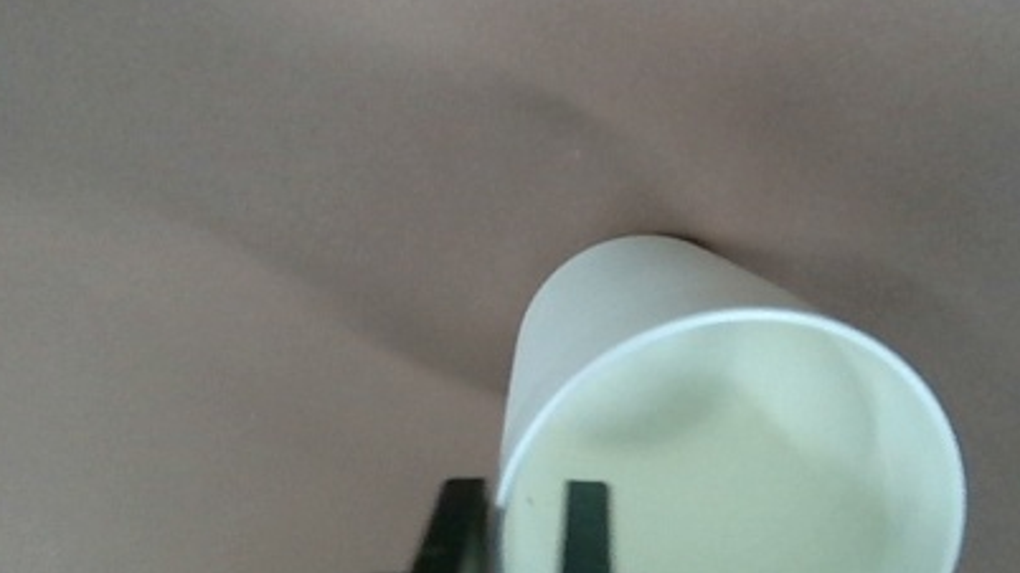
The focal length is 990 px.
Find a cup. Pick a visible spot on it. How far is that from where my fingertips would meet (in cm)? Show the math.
Where the fingertips would meet: pixel (522, 572), depth ≈ 16.4 cm
Cup: pixel (775, 457), depth ≈ 20.5 cm
Forward = object depth − fingertip depth = 20.5 − 16.4 = 4.1 cm
Right of the fingertips ≈ 5.0 cm
Down from the fingertips ≈ -0.9 cm
Distance = √(forward² + right² + down²) = √(4.1² + 5.0² + (-0.9)²) = 6.5 cm
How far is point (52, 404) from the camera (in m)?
0.263
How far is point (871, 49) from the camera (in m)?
0.215
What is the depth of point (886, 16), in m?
0.213
